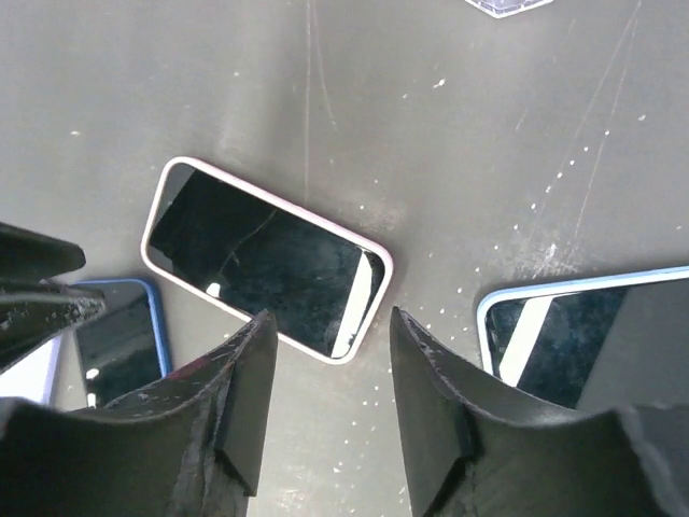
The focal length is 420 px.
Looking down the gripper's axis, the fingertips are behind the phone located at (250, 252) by 8.4 centimetres.
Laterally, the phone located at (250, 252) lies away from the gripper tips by 5.2 centimetres left.
